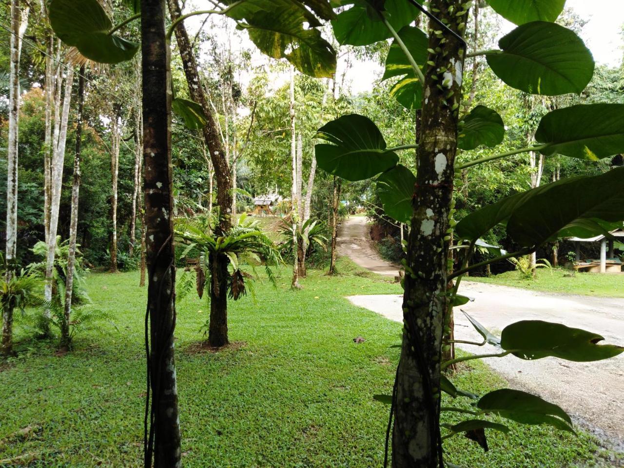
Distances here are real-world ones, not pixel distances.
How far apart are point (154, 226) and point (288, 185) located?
13.7 meters

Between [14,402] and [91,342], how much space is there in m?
1.78

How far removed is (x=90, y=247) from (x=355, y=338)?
42.3 feet

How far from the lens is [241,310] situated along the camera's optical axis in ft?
22.6

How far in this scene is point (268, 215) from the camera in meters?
23.4

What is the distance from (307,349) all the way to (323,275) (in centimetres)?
798

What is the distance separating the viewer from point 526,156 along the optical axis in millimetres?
10156

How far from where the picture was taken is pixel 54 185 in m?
4.52

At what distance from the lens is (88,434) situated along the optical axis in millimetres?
2557

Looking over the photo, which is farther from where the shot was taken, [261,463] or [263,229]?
[263,229]

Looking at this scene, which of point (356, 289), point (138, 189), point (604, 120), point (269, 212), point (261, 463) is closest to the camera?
point (604, 120)

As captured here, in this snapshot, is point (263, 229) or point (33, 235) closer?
point (263, 229)

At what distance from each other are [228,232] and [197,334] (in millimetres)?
1818

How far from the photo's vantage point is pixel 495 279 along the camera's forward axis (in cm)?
1182

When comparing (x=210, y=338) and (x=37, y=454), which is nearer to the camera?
(x=37, y=454)

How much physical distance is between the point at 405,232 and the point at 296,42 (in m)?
12.4

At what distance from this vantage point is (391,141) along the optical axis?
30.6 feet

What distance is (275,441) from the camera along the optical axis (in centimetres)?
245

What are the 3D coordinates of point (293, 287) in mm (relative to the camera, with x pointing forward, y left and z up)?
(9469, 513, -1458)

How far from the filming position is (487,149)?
9.80 m

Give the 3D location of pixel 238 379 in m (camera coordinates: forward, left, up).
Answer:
(3.54, 0.75, -1.48)

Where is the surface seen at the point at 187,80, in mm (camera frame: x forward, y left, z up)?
(4105, 1469, 1821)

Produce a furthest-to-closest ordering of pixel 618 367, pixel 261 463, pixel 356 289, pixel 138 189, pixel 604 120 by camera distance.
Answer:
pixel 138 189, pixel 356 289, pixel 618 367, pixel 261 463, pixel 604 120
